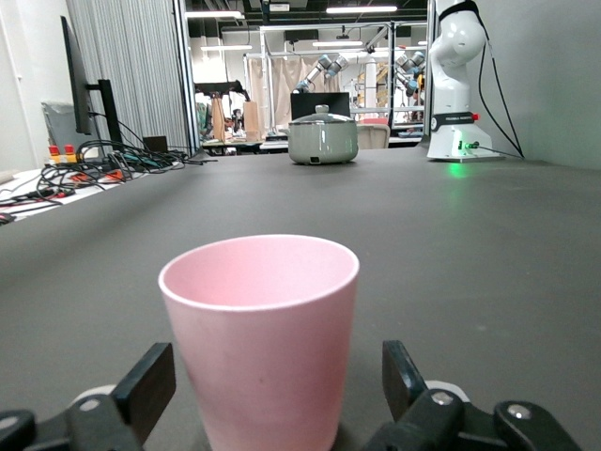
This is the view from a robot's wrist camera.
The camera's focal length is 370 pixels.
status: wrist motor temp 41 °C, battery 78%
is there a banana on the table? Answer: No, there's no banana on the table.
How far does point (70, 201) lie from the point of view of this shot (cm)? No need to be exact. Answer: about 79 cm
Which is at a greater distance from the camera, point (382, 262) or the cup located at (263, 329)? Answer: point (382, 262)
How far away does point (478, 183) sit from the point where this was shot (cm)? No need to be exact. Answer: about 75 cm
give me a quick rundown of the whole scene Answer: It's a lab or workshop seen from just above a dark grey tabletop, with black gripper fingers at the bottom of the frame. A pink cup stands between them, with a lidded pot and a white robot arm further back. Monitors, messy cables and more robot arms are visible around the table and in the background.
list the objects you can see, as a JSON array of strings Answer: ["pink cup", "pot with lid", "white robot arm", "monitors", "tangled black cables", "gripper fingers", "grey tabletop"]
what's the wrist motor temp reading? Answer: 41 °C
